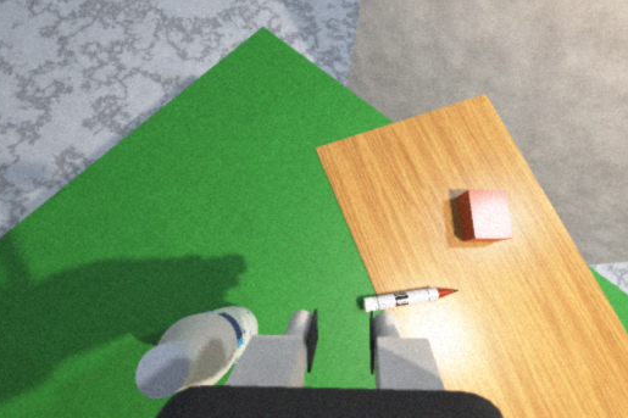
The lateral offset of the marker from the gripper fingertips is 6.3 cm right.
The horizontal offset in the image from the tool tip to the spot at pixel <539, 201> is 27.5 cm right.
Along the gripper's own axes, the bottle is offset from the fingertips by 10.3 cm left, 4.0 cm down and 2.5 cm forward.
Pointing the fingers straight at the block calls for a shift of 16.9 cm right and 0.2 cm up.
